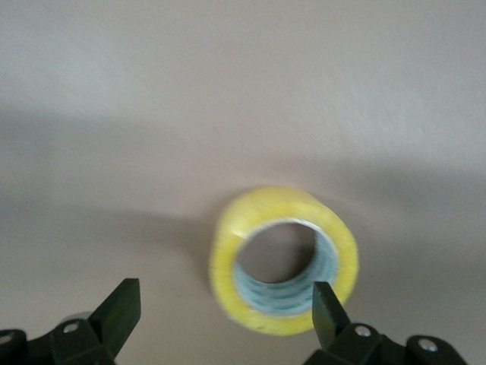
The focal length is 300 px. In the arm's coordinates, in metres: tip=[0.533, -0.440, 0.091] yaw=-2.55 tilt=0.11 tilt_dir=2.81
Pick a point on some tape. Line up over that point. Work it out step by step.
Tape: at (277, 309)
Where the gripper would land: (226, 260)
Error right in the picture ≈ 0.039 m
Error up in the picture ≈ -0.051 m
Picture right, in the arm's axes = (cos(yaw), sin(yaw)) = (cos(-2.55), sin(-2.55)) = (-0.830, -0.558)
Picture up, in the arm's axes = (-sin(yaw), cos(yaw)) = (0.558, -0.830)
Move = error right × picture right + error up × picture up = 0.039 × (-0.830, -0.558) + (-0.051) × (0.558, -0.830) = (-0.061, 0.021) m
Goal = tip + move = (0.533, -0.440) + (-0.061, 0.021) = (0.472, -0.419) m
Distance to move = √((-0.061)² + 0.021²) = 0.065 m
Lined up to begin with (within 0.02 m)? 0.065 ≥ 0.02, so no
